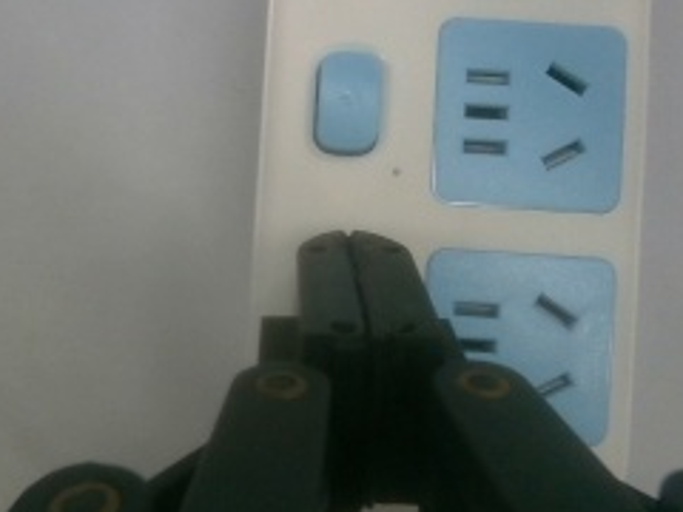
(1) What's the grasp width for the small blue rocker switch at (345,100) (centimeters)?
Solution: Around 1.2 centimeters across.
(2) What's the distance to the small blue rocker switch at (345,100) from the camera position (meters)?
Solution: The small blue rocker switch at (345,100) sits about 0.113 meters away.
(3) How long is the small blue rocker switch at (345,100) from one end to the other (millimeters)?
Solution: Roughly 19 millimeters at its longest.
